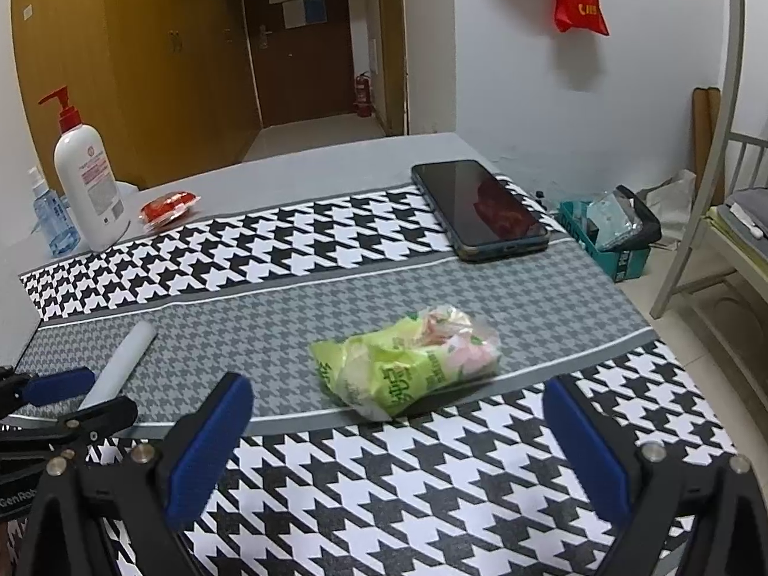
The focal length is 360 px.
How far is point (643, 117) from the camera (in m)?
1.275
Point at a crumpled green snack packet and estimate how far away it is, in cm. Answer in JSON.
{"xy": [408, 364], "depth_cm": 15.1}
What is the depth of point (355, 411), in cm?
17.1
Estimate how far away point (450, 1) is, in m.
0.960
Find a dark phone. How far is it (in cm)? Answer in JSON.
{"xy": [479, 209], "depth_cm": 29.3}
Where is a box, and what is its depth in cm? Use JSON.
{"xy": [610, 233], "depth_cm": 128.0}
